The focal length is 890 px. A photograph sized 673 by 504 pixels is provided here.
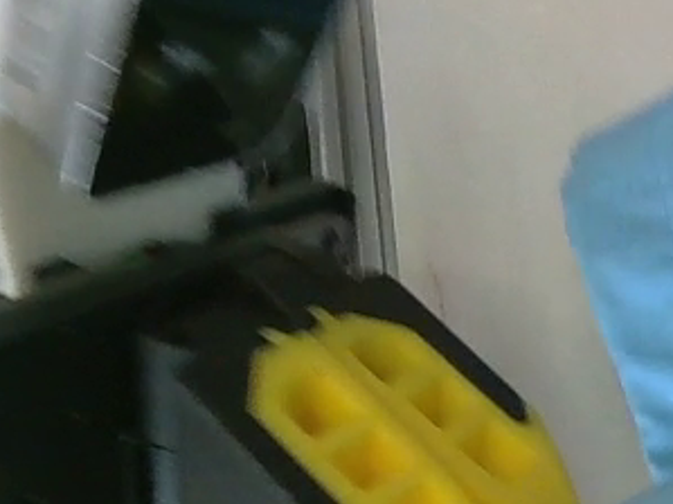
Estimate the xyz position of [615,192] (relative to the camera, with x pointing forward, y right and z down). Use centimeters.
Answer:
(18.5, 5.8, -1.2)

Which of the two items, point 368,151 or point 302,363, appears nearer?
point 302,363

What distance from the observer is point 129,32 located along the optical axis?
11.1cm

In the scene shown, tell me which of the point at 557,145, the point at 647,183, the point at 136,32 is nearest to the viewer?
the point at 136,32

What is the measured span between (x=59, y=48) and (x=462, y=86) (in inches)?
8.39

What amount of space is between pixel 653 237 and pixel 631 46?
0.090 m

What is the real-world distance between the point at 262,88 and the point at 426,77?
20.4cm

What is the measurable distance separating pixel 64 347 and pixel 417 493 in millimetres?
58

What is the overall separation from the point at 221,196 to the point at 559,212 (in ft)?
0.385

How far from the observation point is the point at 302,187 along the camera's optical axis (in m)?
0.192

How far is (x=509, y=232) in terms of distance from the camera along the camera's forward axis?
0.879ft

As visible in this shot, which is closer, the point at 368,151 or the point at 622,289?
the point at 622,289

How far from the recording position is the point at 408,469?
130mm

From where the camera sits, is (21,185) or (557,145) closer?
(21,185)

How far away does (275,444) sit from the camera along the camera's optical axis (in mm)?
125

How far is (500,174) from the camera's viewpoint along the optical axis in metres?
0.279

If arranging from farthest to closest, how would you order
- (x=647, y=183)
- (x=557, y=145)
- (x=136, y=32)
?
(x=557, y=145), (x=647, y=183), (x=136, y=32)

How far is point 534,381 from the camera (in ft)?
0.786

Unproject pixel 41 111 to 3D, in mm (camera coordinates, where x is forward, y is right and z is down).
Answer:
(122, -40, -19)

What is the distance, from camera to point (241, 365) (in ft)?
0.441

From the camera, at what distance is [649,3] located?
0.811 ft

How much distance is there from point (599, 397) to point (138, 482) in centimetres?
12.1

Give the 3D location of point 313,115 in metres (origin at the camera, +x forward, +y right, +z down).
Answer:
(0.406, -0.010, -0.060)
